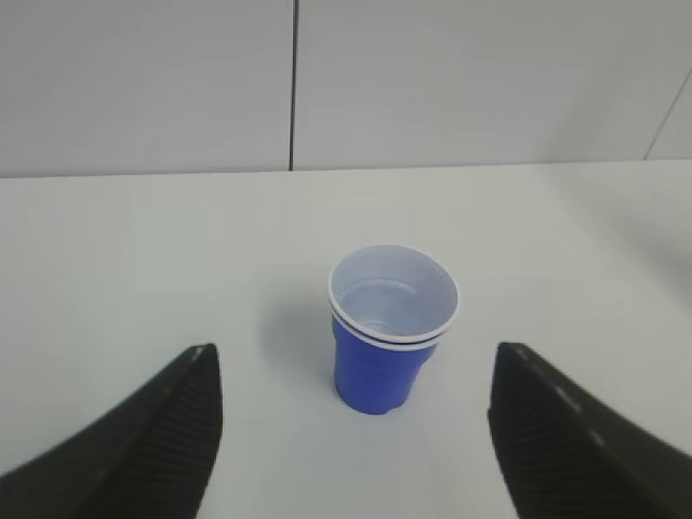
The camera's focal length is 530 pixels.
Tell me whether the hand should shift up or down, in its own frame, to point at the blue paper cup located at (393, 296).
down
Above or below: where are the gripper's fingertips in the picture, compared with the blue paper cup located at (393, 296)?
below
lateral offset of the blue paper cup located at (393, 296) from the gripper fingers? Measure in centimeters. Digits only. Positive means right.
2.5
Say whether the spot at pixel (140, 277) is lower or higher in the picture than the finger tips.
higher
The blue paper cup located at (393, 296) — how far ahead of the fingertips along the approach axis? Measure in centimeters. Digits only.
19.2
